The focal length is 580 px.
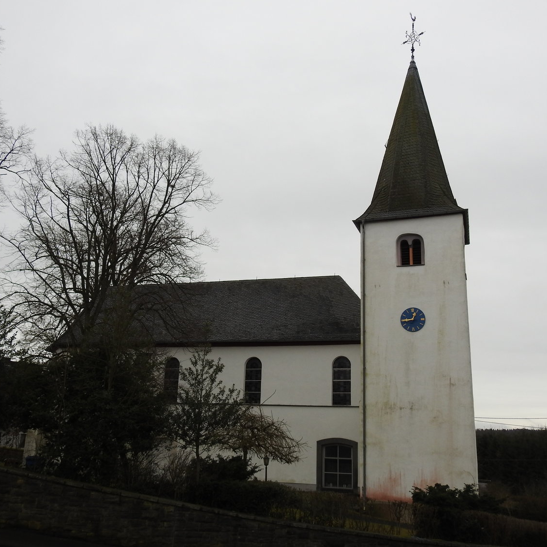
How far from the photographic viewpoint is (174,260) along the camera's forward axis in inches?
843

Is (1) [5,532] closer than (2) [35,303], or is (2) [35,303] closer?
(1) [5,532]

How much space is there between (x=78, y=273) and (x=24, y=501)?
10.9m

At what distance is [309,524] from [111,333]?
19.7ft

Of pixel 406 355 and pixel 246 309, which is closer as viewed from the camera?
pixel 406 355

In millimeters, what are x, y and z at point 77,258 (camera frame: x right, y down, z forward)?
(-6955, -548, 20371)

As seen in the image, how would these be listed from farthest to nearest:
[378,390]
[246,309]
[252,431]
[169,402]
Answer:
[246,309]
[378,390]
[252,431]
[169,402]

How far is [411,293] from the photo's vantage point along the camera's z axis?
2077cm

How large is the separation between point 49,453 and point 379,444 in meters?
11.5

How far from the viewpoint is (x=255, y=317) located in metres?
25.3

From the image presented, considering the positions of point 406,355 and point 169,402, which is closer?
point 169,402

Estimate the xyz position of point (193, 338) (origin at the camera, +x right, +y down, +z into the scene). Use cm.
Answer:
(-331, 271, 2385)

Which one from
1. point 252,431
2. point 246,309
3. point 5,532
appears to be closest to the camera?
point 5,532

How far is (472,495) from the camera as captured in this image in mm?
13665

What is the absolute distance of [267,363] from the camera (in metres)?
23.5

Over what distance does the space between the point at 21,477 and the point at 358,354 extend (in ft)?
45.8

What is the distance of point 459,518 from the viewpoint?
12275 mm

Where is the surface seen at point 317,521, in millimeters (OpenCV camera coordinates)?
(922, 5143, 11941)

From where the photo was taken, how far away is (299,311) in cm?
2490

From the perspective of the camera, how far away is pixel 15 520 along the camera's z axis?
35.0ft

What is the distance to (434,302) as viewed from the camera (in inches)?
801

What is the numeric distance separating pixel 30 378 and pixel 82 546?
4018mm

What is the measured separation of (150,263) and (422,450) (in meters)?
11.3
